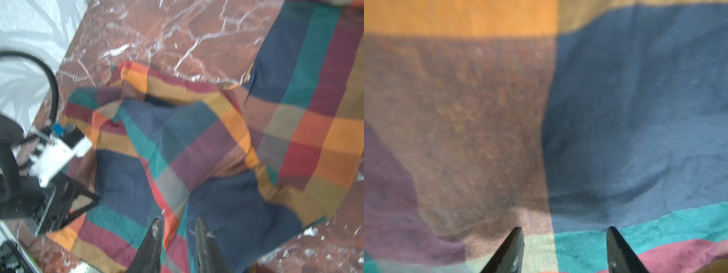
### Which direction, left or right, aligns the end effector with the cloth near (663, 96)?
It's right for the cloth near (663, 96).

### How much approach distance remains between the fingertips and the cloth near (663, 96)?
1.0 cm or so.

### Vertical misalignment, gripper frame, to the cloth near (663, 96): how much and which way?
Jog 7.2 cm up.

